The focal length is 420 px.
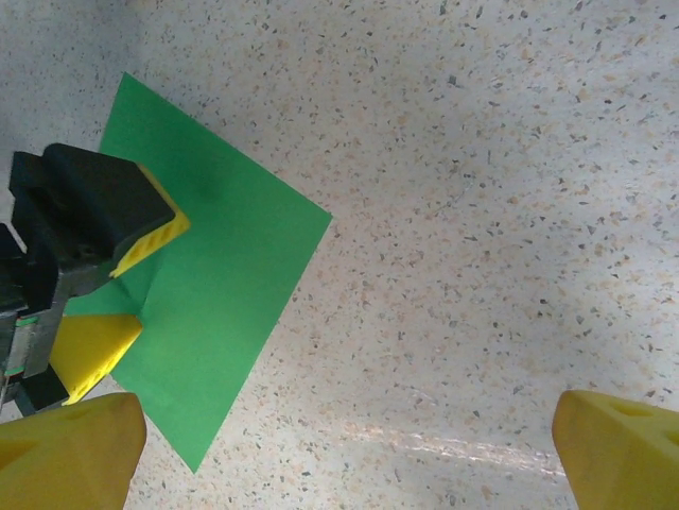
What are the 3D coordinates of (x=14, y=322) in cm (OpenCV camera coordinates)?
(-11.7, 2.3, 14.7)

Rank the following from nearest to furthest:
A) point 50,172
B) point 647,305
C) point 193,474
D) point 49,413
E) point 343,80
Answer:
point 49,413 < point 647,305 < point 50,172 < point 343,80 < point 193,474

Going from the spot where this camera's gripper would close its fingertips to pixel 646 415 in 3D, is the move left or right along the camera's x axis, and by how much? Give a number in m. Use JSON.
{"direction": "right", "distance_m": 0.055}

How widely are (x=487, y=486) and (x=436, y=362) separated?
5.6 centimetres

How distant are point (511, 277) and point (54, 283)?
0.573 ft

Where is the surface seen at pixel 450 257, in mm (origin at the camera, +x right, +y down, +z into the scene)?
(48, -1, 183)

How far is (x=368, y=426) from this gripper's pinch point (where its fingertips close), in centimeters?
12.3

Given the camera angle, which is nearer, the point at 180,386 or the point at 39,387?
the point at 39,387

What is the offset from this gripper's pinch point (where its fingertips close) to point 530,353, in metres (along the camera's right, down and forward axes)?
(0.076, 0.004, 0.076)

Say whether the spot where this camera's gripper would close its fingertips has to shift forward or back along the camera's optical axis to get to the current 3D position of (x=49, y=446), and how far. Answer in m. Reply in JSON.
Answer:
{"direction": "back", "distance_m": 0.025}

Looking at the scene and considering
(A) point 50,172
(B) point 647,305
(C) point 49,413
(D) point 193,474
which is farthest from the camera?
(D) point 193,474

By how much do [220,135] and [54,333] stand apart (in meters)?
0.136

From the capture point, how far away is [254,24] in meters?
0.228

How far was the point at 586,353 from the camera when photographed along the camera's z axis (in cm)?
15.9

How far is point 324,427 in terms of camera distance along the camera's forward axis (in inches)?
8.60

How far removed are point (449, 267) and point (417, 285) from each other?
0.017 m

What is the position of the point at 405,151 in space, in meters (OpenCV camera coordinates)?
(0.030, -0.049, 0.190)

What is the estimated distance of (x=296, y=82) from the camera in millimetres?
216

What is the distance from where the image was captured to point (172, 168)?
26.4 cm

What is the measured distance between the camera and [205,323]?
0.257 meters

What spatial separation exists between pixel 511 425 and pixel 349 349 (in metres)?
0.080

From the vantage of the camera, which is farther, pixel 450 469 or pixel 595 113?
pixel 450 469

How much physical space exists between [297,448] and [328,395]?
0.128 feet

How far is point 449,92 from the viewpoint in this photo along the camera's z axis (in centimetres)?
17.9

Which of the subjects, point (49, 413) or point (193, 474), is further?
point (193, 474)

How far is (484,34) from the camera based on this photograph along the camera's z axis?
17.1cm

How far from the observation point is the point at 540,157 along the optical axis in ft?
0.536
